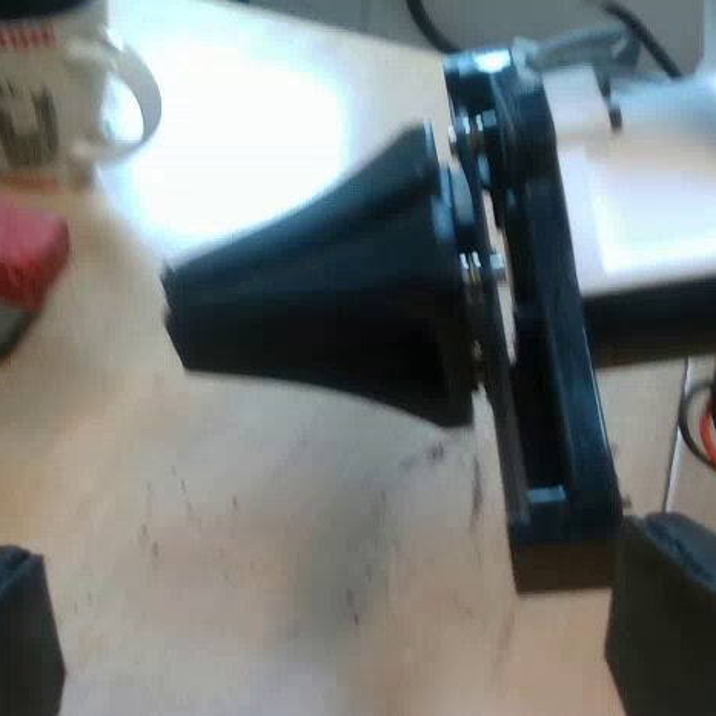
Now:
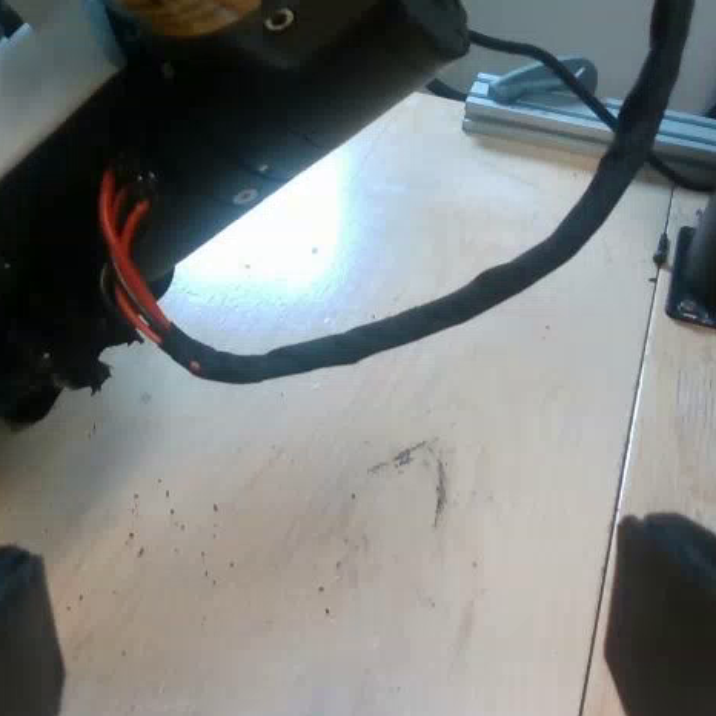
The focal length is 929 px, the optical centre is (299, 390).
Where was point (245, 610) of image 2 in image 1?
[268, 614]
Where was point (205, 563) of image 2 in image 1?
[225, 561]
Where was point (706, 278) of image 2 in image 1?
out of view
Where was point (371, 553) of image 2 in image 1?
[402, 555]
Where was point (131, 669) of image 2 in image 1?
[146, 676]
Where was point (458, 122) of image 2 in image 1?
hidden
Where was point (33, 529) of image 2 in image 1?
[38, 518]
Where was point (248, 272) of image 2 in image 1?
hidden
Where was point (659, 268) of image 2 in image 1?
hidden
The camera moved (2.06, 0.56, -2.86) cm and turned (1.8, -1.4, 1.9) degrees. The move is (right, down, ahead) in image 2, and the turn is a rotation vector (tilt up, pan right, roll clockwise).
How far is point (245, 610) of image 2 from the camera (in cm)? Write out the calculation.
Match in image 1: (268, 614)
Lens distortion: small
Corrected for the turn = (268, 614) rotated by (-1.8, 1.4, -1.9) degrees = (299, 646)
Disparity in x = 299 - 245 = 54 px
Pixels from centre = 299 - 299 = 0 px
Depth = (focal length * move right - pixels from centre * move ahead) / disparity = (929 * 2.06 - 0 * (-2.86)) / 54 = (1913.74 - 0) / 54 = 1913.74 / 54 = 35.4 cm
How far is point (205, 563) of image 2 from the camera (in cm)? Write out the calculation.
Match in image 1: (225, 561)
Lens distortion: small
Corrected for the turn = (225, 561) rotated by (-1.8, 1.4, -1.9) degrees = (254, 593)
Disparity in x = 254 - 205 = 49 px
Pixels from centre = 254 - 299 = -45 px
Depth = (focal length * move right - pixels from centre * move ahead) / disparity = (929 * 2.06 - (-45) * (-2.86)) / 49 = (1913.74 - 128.7) / 49 = 1785.04 / 49 = 36.4 cm
